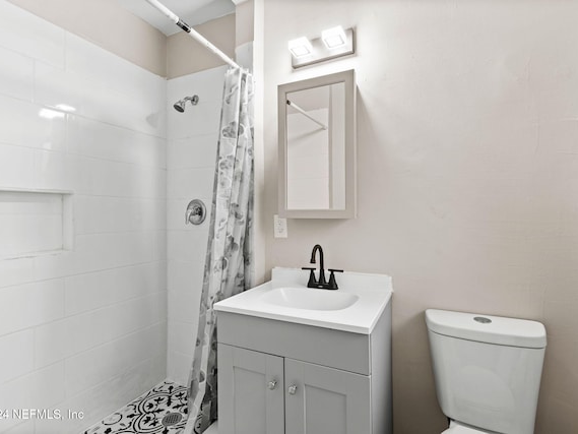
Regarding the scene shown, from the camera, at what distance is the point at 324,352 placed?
3.67ft

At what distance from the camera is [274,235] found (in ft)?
5.84

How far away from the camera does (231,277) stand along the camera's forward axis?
1610mm

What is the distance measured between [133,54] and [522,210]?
2.36 m

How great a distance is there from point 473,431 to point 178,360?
1829 mm

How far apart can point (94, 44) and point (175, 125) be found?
24.4 inches

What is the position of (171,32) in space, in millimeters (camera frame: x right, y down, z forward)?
(-846, -1331, 2222)

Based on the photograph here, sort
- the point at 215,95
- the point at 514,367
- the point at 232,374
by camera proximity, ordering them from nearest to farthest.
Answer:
1. the point at 514,367
2. the point at 232,374
3. the point at 215,95

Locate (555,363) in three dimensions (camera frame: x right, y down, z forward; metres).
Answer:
(1.06, 0.58, 1.19)

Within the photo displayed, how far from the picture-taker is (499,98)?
50.1 inches

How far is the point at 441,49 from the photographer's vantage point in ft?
4.53

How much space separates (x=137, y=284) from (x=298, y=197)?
1229 millimetres

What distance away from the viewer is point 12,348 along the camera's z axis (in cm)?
141

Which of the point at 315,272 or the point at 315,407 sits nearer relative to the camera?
the point at 315,407

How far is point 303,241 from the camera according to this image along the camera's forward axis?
169cm

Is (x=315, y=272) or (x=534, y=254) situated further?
(x=315, y=272)

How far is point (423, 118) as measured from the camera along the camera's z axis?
4.65ft

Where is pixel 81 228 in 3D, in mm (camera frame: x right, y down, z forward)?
(-1135, 61, 1707)

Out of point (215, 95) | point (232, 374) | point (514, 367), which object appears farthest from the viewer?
point (215, 95)

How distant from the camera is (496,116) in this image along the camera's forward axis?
1.28 m

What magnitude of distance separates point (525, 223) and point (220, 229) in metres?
1.36

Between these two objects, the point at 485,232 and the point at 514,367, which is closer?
the point at 514,367

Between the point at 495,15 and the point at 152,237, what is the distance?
2243mm
